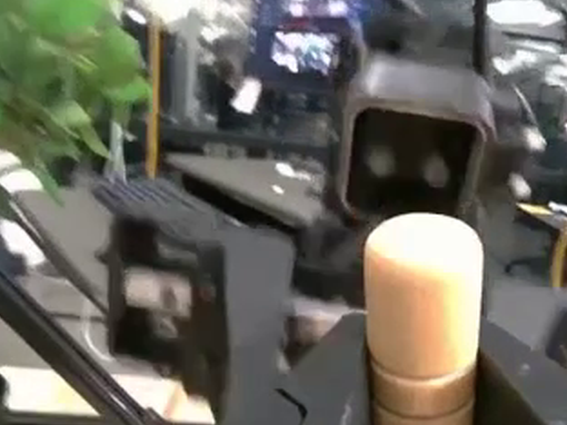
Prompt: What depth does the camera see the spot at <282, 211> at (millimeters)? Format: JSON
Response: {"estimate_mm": 1003}

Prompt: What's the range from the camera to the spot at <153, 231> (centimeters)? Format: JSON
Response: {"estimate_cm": 20.5}

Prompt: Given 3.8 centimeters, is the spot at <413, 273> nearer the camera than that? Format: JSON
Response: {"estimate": false}

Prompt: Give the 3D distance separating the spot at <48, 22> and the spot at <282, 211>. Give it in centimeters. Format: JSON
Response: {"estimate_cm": 68.1}

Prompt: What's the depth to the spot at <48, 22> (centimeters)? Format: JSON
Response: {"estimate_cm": 34.1}

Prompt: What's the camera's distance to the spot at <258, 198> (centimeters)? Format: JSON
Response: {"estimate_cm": 106.3}

